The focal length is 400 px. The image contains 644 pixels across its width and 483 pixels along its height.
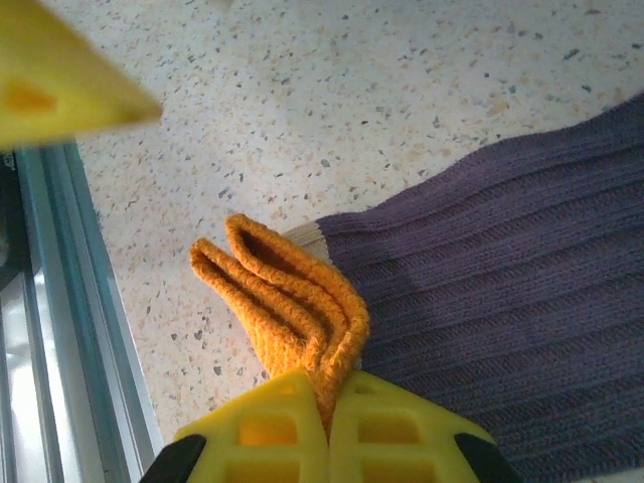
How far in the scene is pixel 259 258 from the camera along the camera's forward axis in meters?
0.107

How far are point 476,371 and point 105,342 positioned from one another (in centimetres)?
17.3

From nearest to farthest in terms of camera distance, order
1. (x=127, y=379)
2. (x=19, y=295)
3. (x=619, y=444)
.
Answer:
1. (x=619, y=444)
2. (x=127, y=379)
3. (x=19, y=295)

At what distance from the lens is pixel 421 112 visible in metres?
0.133

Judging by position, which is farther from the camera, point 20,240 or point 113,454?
point 20,240

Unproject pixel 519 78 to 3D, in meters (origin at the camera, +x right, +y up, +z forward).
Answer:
(0.060, 0.051, 0.120)

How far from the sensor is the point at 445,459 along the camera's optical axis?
5.7cm

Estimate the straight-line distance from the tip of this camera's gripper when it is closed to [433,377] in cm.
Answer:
2.8

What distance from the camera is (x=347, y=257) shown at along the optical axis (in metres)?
0.118

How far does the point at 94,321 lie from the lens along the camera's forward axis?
0.199 m

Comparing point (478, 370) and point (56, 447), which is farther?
point (56, 447)

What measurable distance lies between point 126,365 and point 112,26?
0.708 ft

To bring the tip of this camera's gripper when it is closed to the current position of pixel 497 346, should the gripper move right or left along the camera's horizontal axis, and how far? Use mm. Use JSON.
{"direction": "right", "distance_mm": 41}

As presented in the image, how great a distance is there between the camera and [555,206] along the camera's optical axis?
0.097 meters

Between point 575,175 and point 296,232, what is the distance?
0.083 m

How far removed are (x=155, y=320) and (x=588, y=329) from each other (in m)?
0.150

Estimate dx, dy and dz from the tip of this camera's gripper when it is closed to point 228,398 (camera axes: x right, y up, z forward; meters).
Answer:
(-0.034, -0.019, 0.043)

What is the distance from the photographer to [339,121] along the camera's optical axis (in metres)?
0.147

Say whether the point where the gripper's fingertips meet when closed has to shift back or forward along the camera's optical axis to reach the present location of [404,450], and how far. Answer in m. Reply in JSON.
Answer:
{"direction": "back", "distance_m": 0.034}

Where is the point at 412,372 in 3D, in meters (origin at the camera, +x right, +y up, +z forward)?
(0.023, -0.033, 0.102)

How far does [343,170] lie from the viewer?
0.140 meters

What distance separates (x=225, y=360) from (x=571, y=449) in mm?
105

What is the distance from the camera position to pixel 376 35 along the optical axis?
15.0 centimetres

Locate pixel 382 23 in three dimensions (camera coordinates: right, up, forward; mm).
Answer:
(23, 85, 151)

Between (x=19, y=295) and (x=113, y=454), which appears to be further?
(x=19, y=295)

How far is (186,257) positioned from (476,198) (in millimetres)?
115

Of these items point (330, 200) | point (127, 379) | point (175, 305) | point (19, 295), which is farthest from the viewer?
point (19, 295)
